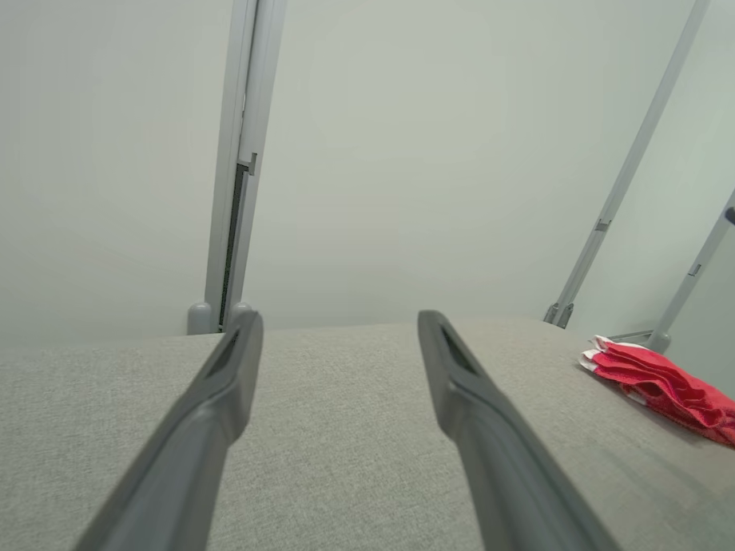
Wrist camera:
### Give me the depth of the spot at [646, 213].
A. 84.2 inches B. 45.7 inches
B

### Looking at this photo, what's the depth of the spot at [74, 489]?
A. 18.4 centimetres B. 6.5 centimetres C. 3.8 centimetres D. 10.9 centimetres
A

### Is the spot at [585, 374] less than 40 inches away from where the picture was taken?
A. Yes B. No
A

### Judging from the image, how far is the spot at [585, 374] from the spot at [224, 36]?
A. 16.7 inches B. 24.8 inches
B

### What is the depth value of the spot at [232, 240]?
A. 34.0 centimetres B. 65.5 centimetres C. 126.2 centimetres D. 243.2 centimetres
B

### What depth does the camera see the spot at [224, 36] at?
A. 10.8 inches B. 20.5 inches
B

